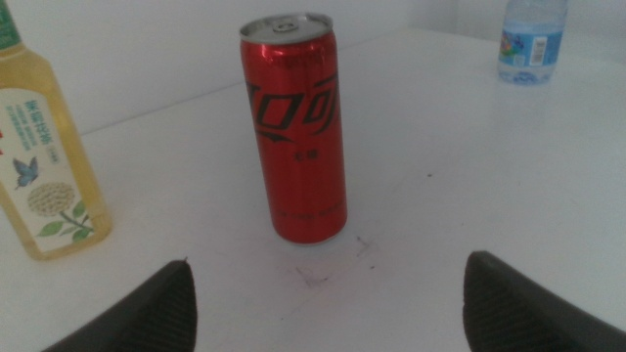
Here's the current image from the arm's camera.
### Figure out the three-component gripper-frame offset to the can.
0.5 inches to the left, then 0.3 inches up, then 5.9 inches forward.

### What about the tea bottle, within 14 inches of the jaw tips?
Yes.

